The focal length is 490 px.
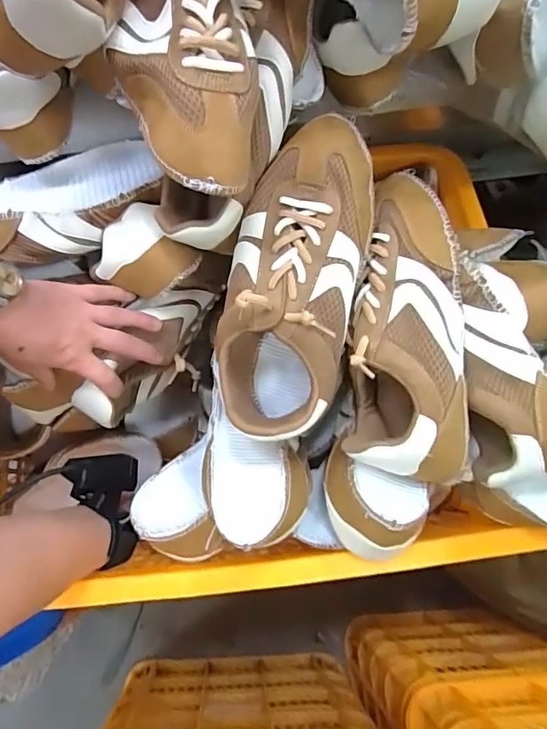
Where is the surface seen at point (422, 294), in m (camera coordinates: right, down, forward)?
(0.107, -0.059, 0.376)

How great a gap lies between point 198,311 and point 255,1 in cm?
26.1

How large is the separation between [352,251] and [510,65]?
0.685 feet

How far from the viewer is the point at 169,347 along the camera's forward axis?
18.34 inches

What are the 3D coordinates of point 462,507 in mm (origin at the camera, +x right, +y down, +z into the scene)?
(211, 153, 634)

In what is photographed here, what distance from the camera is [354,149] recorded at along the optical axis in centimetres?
35.9

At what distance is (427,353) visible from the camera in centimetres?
36.9

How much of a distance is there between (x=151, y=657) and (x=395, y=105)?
104.3 centimetres

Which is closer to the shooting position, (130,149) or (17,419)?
(130,149)

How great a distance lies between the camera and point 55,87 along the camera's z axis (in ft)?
1.16

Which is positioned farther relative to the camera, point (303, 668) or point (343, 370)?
point (303, 668)

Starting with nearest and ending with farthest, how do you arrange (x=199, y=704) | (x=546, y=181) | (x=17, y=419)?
(x=17, y=419)
(x=199, y=704)
(x=546, y=181)

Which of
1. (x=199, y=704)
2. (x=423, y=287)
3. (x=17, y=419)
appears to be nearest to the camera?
(x=423, y=287)

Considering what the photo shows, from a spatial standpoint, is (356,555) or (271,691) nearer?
(356,555)

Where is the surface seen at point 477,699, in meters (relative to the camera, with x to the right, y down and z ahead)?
(0.235, 0.390, 0.702)

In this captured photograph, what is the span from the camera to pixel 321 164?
13.84 inches

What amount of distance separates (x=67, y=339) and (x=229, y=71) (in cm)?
23.8

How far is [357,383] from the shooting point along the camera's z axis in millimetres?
417

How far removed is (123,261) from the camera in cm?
39.5

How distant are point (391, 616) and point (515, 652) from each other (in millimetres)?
255

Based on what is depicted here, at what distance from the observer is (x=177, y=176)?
275 millimetres

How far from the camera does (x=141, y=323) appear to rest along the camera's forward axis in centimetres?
42.9

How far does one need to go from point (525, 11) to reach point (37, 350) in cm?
43.7
